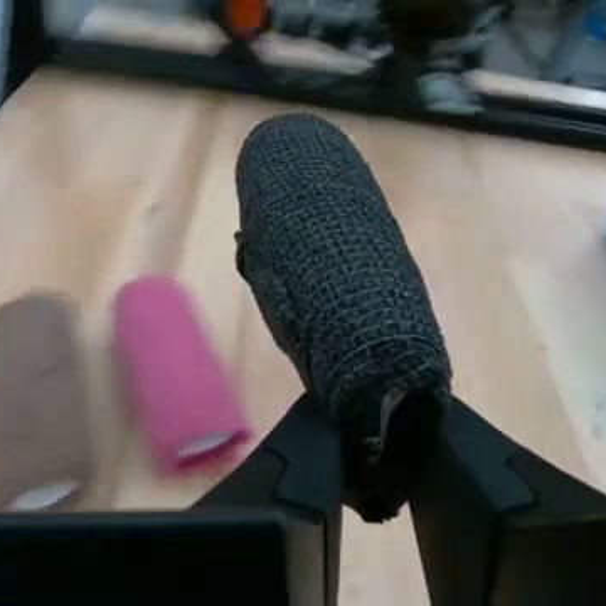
To stop the pink roll at x=180, y=393 from being pushed sideways into the brown bandage roll at x=34, y=369, which side of the pink roll at x=180, y=393 should a stopper go on, right or left, as the camera sees it?
1) right
2) left
2
If this photo were flipped vertically, which side would the pink roll at x=180, y=393 be on, left or right?
1) right
2) left
2
Relative to the brown bandage roll at x=34, y=369, is steering to the left a move away from or toward it?
1) toward
2) away from
1
